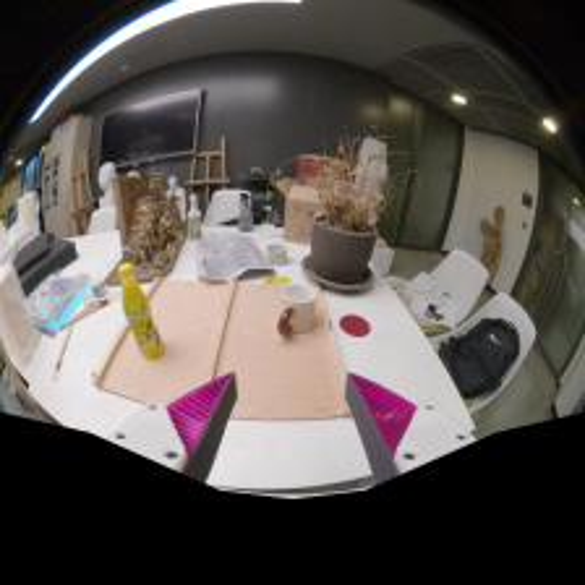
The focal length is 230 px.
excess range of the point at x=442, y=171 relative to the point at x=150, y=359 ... 2.2 m
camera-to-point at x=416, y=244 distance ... 3.4 m
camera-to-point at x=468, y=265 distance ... 1.1 m
